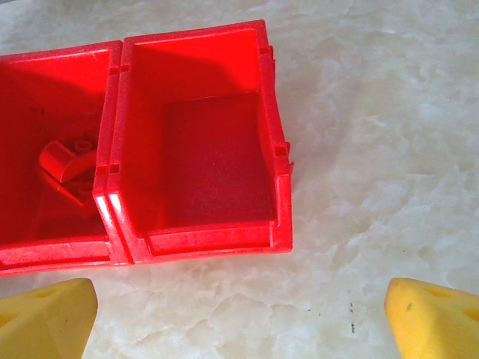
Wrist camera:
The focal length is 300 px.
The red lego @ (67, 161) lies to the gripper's left.
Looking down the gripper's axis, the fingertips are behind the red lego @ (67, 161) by 6.3 inches.
